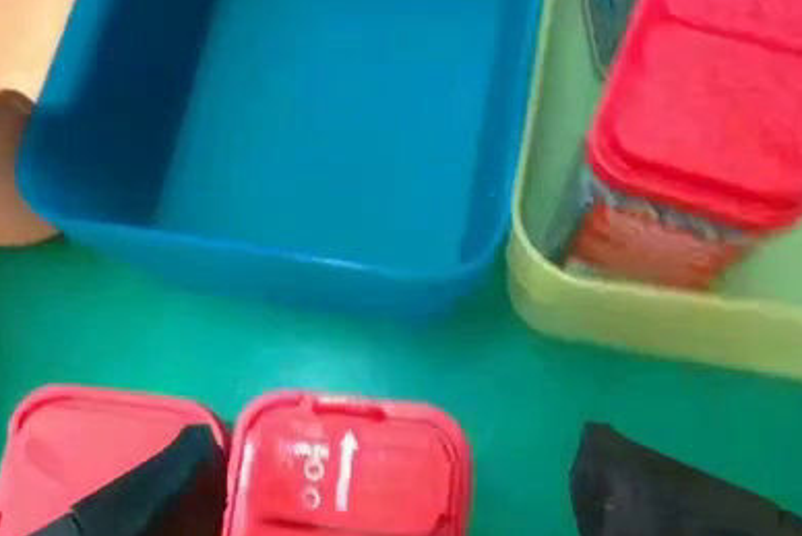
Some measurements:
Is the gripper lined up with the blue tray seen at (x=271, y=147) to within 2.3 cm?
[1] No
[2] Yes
1

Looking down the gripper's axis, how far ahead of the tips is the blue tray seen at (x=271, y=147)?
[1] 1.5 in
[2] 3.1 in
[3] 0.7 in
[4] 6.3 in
4

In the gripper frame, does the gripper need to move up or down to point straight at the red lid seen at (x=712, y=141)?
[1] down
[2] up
2

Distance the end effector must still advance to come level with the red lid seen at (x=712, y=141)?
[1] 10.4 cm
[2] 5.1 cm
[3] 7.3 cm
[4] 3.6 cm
2

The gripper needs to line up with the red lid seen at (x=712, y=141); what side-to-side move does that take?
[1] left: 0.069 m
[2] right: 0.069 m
2

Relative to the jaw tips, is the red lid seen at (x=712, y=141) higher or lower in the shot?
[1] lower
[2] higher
2

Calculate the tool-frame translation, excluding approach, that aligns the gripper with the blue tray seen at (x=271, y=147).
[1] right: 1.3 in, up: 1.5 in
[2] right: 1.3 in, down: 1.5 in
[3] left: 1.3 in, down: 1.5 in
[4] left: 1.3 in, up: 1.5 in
4

